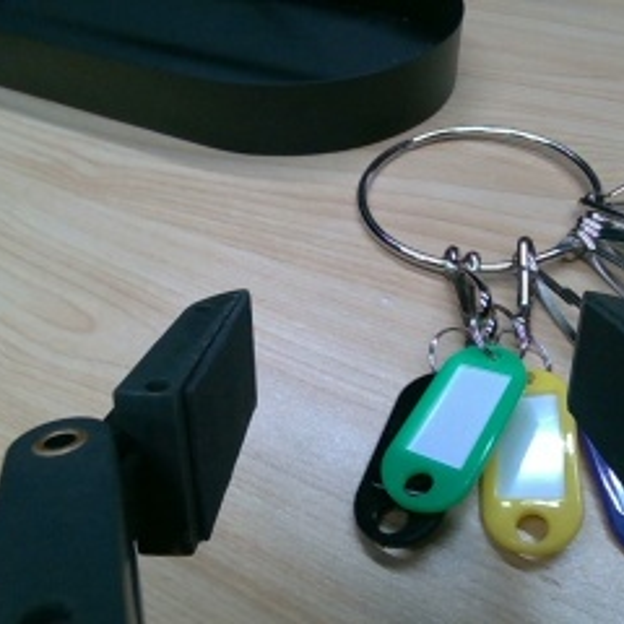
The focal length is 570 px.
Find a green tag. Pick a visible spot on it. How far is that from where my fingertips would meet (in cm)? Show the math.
Where the fingertips would meet: pixel (412, 355), depth ~ 11.2 cm
Green tag: pixel (440, 448), depth ~ 12.6 cm
Forward = object depth - fingertip depth = 12.6 - 11.2 = 1.4 cm
Right of the fingertips ~ 0.7 cm
Down from the fingertips ~ 2.2 cm
Straight-line distance = sqrt(forward**2 + right**2 + down**2) = sqrt(1.4**2 + 0.7**2 + 2.2**2) = 2.7 cm
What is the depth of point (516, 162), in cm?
22.1
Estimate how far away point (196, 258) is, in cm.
18.4
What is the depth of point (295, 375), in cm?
15.2
